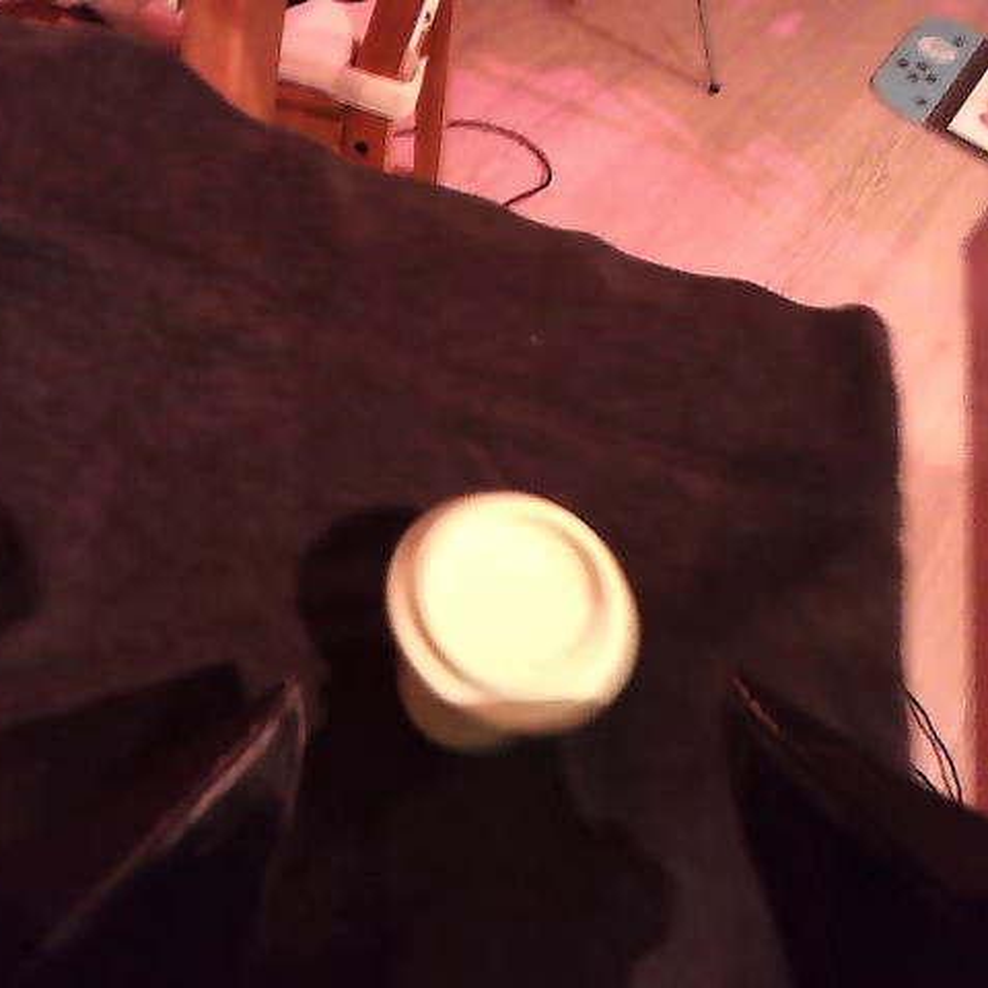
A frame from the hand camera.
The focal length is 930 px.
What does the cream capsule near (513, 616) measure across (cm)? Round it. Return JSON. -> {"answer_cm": 4}
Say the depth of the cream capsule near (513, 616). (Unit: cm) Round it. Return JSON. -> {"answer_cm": 13}
